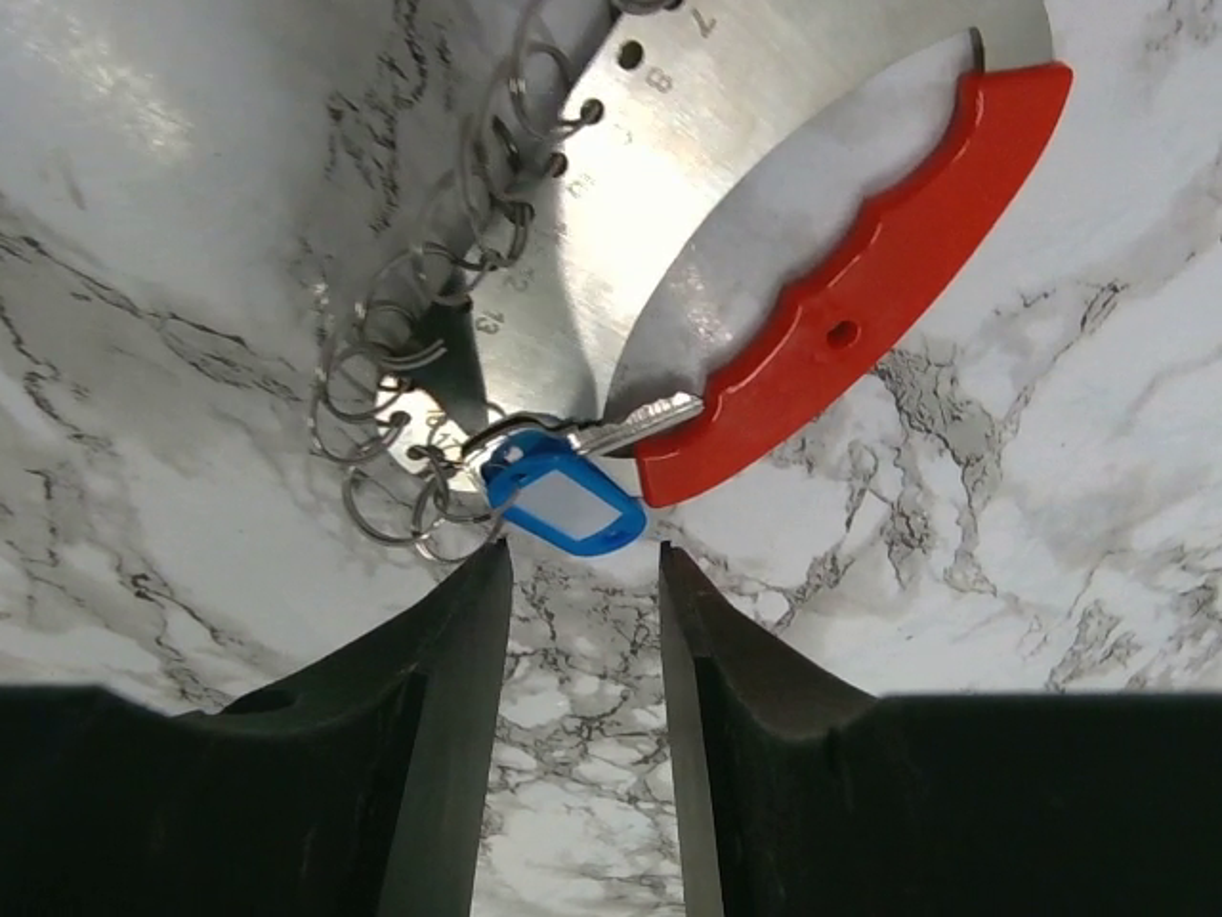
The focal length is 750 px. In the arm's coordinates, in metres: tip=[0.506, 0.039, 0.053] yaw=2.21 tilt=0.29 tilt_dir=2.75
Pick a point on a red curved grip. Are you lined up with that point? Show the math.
Red curved grip: pixel (846, 314)
Where the gripper would land: (560, 483)
Error right in the image ≈ 0.062 m
Error up in the image ≈ 0.033 m
Image right, in the arm's axes = (cos(yaw), sin(yaw)) = (cos(2.21), sin(2.21)) = (-0.597, 0.803)
Image up, in the arm's axes = (-sin(yaw), cos(yaw)) = (-0.803, -0.597)
Move = error right × image right + error up × image up = 0.062 × (-0.597, 0.803) + 0.033 × (-0.803, -0.597) = (-0.064, 0.030) m
Target = tip + move = (0.506, 0.039) + (-0.064, 0.030) = (0.442, 0.069) m
Length of the move = √((-0.064)² + 0.030²) = 0.071 m
Lined up (within 0.02 m)? 0.071 ≥ 0.02, so no
